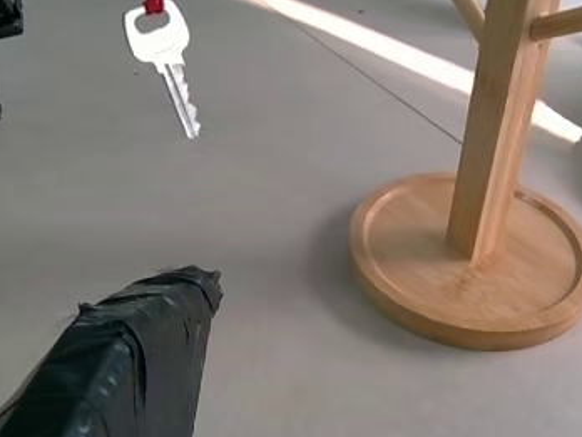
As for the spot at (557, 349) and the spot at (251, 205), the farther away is the spot at (251, 205).
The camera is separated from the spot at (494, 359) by 0.281 metres.
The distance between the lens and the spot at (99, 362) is 0.069 metres.
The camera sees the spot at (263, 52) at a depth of 0.532 metres.
